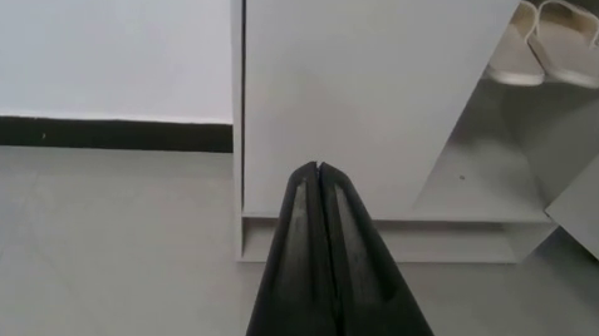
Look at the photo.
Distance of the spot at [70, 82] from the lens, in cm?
57 centimeters
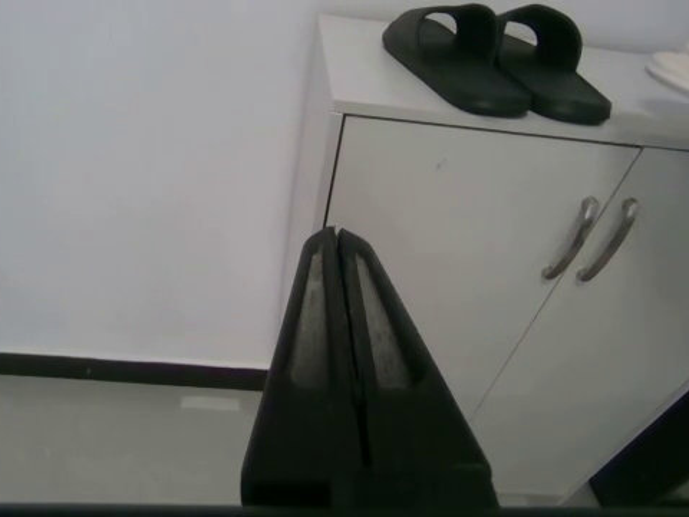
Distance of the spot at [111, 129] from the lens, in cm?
51 centimeters
